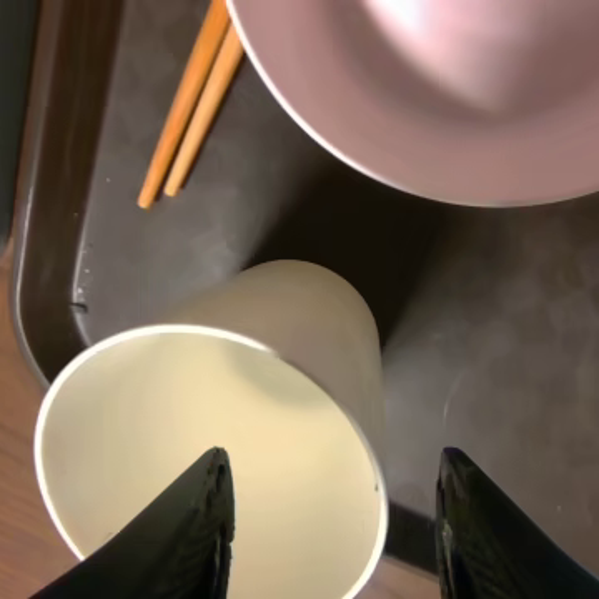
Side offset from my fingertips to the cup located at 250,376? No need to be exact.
left: 1 inch
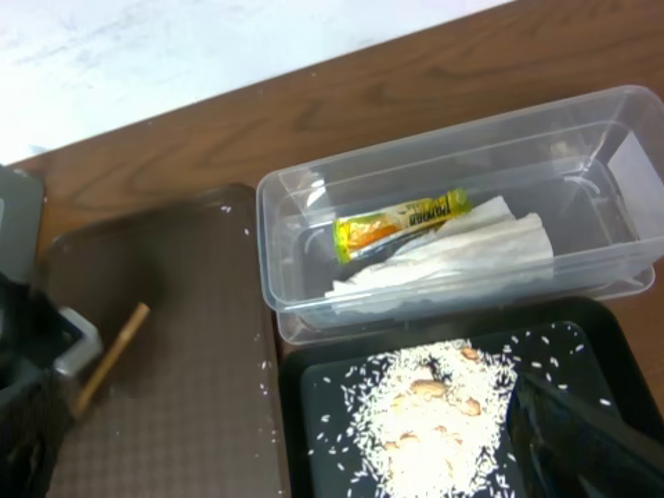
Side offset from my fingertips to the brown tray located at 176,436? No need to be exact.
left: 4 inches
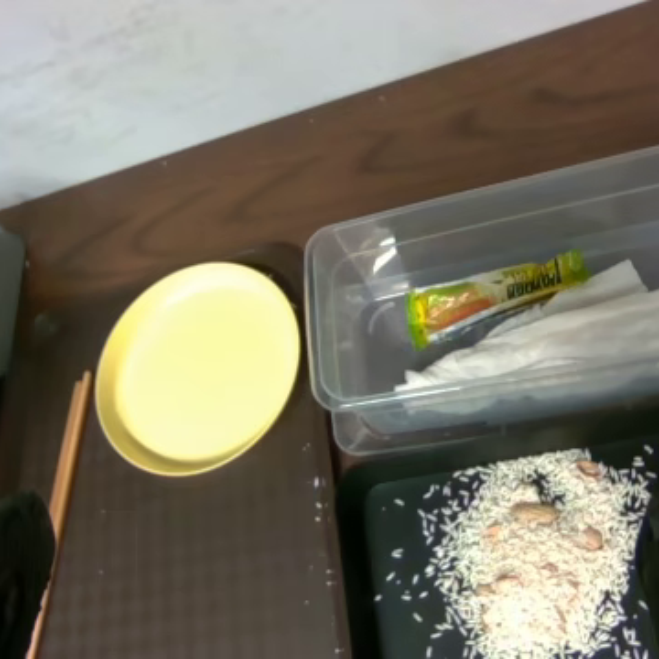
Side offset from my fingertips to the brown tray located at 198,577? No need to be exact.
left: 4 inches
